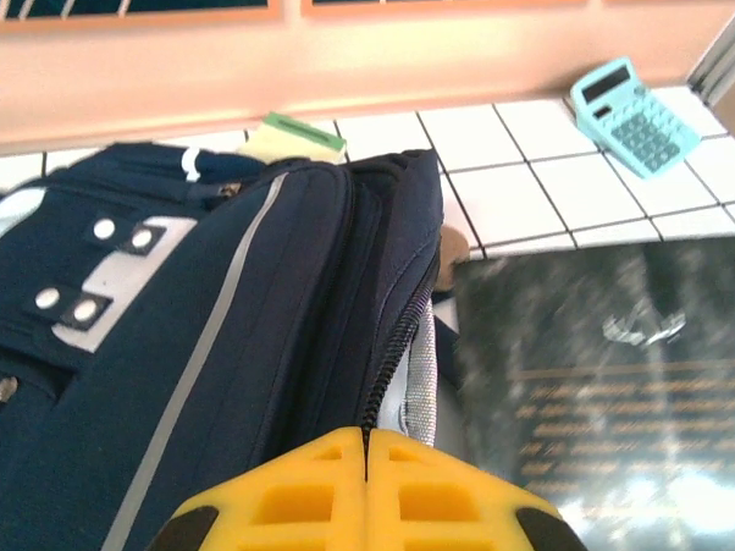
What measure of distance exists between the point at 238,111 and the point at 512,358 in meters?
0.449

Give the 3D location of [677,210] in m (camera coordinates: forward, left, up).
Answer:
(0.531, -0.340, 0.071)

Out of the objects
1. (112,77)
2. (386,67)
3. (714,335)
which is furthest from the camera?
(386,67)

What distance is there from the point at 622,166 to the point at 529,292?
1.450 feet

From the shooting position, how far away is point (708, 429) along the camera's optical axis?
0.186 meters

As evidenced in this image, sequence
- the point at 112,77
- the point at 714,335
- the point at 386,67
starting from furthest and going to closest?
the point at 386,67, the point at 112,77, the point at 714,335

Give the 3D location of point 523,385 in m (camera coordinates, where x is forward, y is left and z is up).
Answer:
(0.199, -0.064, -0.045)

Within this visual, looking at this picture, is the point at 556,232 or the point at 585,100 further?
the point at 585,100

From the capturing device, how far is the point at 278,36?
1.582 feet

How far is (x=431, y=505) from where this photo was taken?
0.073 m

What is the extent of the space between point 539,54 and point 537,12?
58 millimetres

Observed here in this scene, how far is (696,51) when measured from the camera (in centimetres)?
66.8

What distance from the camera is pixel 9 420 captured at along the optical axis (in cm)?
28.6

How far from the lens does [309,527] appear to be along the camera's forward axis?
6.0cm

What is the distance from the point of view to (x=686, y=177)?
0.562 m

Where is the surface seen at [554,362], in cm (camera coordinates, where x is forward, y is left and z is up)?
(19.7, -7.6, -3.5)

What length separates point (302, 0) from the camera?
1.513 ft

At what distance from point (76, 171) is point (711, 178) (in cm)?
66.6

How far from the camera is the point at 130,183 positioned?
390 millimetres

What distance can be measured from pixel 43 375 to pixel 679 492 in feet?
1.145

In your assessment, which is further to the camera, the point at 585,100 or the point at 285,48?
the point at 585,100

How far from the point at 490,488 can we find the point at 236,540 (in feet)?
0.116

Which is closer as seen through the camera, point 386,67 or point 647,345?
point 647,345
